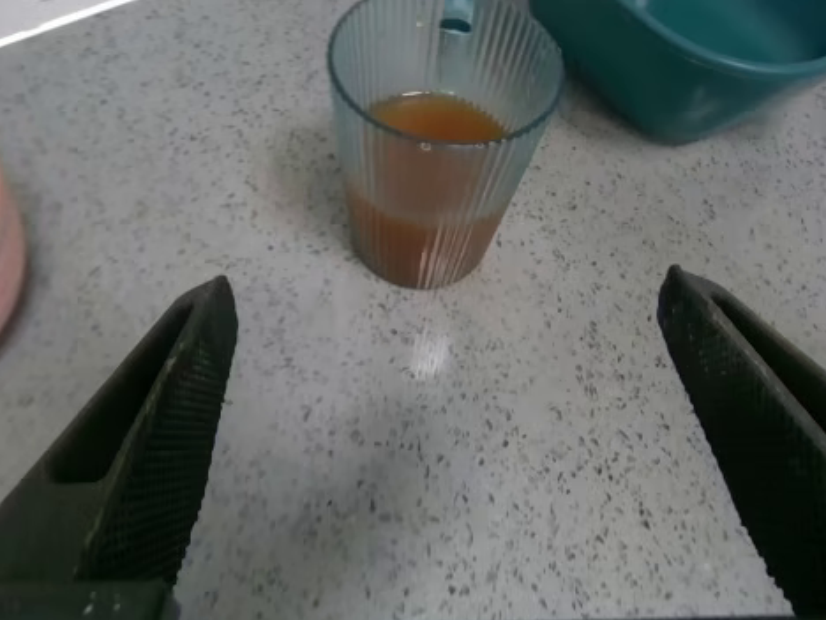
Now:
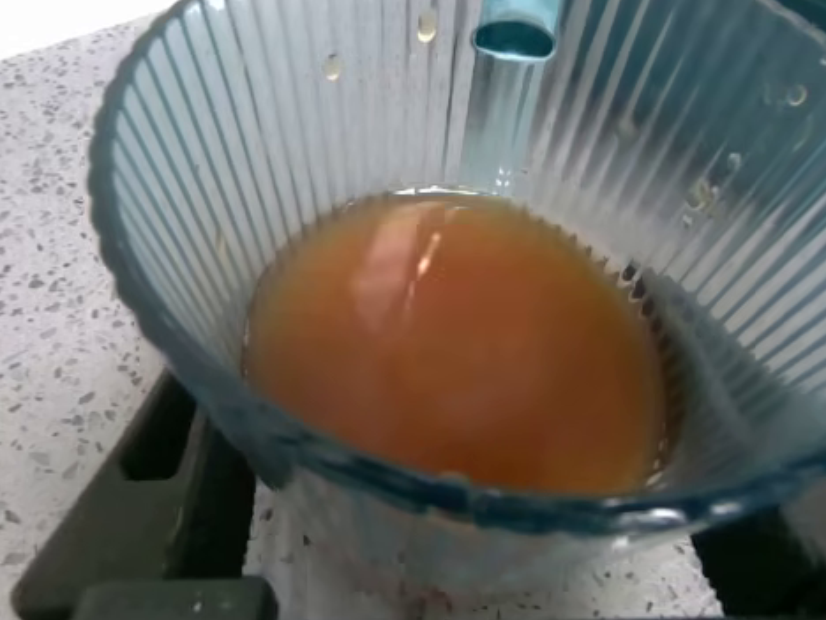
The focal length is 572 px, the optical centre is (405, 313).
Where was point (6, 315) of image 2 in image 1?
[182, 153]
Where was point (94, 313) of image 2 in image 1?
[229, 154]
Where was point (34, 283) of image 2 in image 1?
[193, 137]
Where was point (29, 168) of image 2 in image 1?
[176, 72]
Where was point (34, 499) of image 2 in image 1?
[214, 237]
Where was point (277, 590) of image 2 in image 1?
[333, 278]
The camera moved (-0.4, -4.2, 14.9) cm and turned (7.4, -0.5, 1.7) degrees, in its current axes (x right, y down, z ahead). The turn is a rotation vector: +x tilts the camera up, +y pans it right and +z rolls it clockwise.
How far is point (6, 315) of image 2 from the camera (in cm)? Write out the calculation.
Same point in image 1: (182, 153)
Lens distortion: small
With the camera's turn undone = (182, 153) rotated by (-7.4, 0.5, -1.7) degrees = (190, 237)
Disparity in x = 190 − 6 = 184 px
Pixels from centre = 190 − 405 = -215 px
Depth = (focal length × move right − pixels from centre × move ahead) / disparity = (572 × (-0.4) − (-215) × 14.9) / 184 = (-228.8 − (-3203.5)) / 184 = 2974.7 / 184 = 16.2 cm
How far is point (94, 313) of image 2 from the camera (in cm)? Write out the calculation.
Same point in image 1: (229, 154)
Lens distortion: small
With the camera's turn undone = (229, 154) rotated by (-7.4, 0.5, -1.7) degrees = (236, 237)
Disparity in x = 236 − 94 = 142 px
Pixels from centre = 236 − 405 = -169 px
Depth = (focal length × move right − pixels from centre × move ahead) / disparity = (572 × (-0.4) − (-169) × 14.9) / 142 = (-228.8 − (-2518.1)) / 142 = 2289.3 / 142 = 16.1 cm
